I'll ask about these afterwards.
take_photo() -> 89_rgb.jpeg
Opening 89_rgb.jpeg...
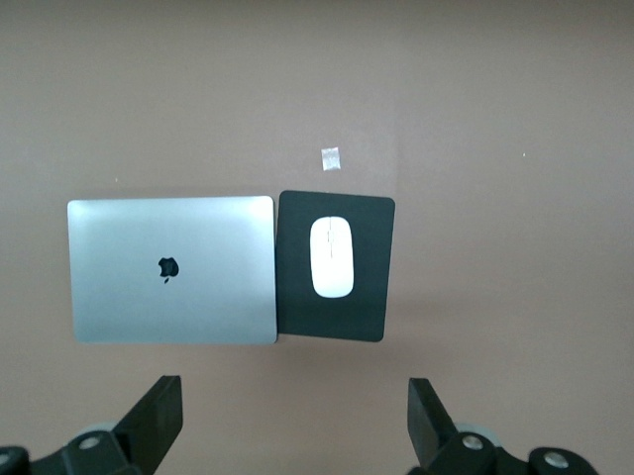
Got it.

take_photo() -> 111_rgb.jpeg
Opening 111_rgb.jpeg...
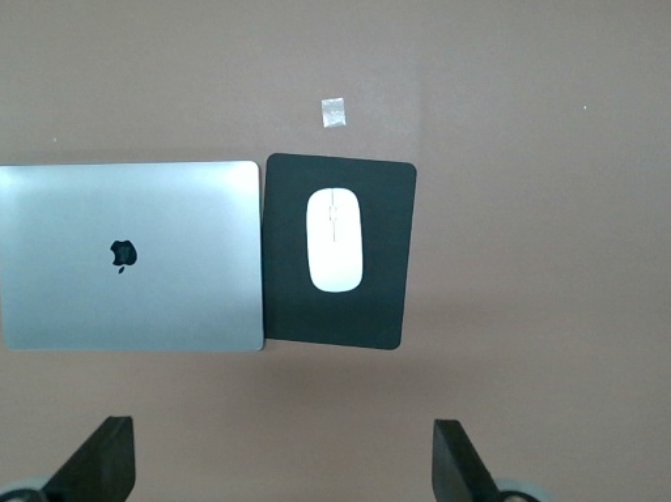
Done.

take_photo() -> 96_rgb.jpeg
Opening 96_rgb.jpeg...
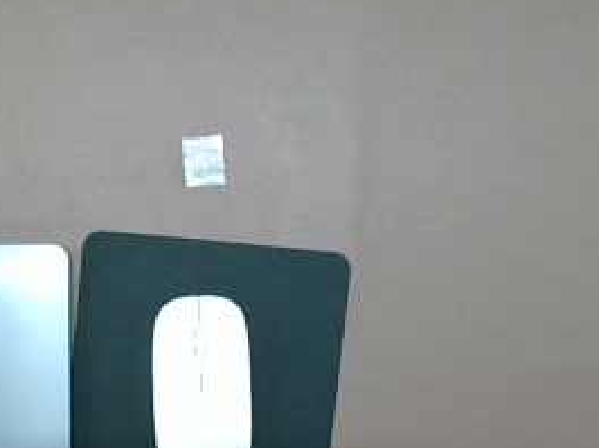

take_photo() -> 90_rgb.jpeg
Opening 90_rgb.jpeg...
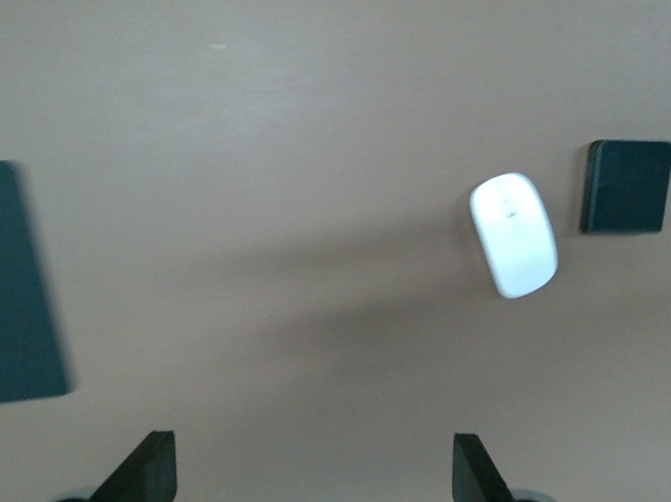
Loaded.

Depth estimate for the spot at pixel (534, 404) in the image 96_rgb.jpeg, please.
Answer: 54.6 centimetres.
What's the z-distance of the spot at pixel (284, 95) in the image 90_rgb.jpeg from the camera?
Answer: 38.9 centimetres.
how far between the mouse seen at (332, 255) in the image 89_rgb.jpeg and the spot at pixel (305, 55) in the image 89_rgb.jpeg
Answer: 27.9 centimetres.
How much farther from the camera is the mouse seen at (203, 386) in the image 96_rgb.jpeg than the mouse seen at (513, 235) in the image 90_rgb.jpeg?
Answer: 11.7 centimetres.
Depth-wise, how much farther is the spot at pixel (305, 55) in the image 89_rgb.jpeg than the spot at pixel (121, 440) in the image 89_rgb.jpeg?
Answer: 41.3 centimetres.
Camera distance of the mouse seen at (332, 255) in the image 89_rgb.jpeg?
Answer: 54.1 centimetres.
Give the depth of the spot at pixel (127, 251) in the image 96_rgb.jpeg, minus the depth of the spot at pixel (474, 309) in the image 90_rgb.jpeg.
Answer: 8.1 centimetres.
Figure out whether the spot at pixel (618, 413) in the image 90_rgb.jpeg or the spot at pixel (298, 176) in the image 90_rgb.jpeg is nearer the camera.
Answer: The spot at pixel (298, 176) in the image 90_rgb.jpeg.
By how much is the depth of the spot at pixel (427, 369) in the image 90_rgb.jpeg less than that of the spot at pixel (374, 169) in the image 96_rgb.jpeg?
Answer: 9.3 centimetres.
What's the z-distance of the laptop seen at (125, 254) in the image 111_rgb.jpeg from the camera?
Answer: 55.1 centimetres.
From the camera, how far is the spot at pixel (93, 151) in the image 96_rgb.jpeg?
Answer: 52.5 centimetres.
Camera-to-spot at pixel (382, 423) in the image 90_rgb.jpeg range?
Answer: 45.8 centimetres.
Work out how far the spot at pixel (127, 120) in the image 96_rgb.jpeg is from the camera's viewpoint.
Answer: 52.9 centimetres.
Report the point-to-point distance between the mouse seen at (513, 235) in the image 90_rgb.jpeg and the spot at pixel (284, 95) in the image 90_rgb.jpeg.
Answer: 22.7 centimetres.
